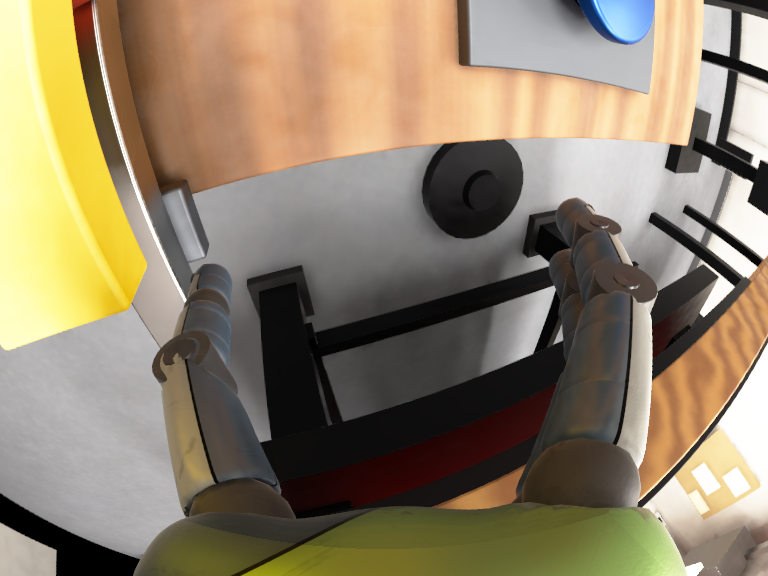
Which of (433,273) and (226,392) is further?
(433,273)

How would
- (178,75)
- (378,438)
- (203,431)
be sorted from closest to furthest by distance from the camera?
(203,431)
(178,75)
(378,438)

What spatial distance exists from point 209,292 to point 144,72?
109 millimetres

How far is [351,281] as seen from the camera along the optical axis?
110.4 cm

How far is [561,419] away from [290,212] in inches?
36.44

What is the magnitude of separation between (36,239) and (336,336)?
2.762ft

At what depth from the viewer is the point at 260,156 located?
14.5cm

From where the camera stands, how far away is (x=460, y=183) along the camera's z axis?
942 mm

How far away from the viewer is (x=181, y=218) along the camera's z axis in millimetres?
134

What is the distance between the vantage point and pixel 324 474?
394mm

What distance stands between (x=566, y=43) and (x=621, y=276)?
0.166m

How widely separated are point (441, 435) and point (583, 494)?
17.13 inches

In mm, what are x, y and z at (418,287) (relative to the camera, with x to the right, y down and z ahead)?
(127, -2, 1218)

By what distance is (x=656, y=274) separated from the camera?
1971 mm

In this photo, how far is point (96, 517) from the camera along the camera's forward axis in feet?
5.565

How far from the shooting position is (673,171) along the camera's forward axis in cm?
125.0

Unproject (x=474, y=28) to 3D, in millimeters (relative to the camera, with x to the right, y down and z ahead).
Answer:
(44, -127, 124)

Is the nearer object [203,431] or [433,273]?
[203,431]

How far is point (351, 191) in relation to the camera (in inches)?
36.02

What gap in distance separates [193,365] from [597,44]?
0.264 meters

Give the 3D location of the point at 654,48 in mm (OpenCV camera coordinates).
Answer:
(227, -201, 159)

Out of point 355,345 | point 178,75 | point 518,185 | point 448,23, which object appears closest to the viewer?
point 178,75

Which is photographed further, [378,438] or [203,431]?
[378,438]
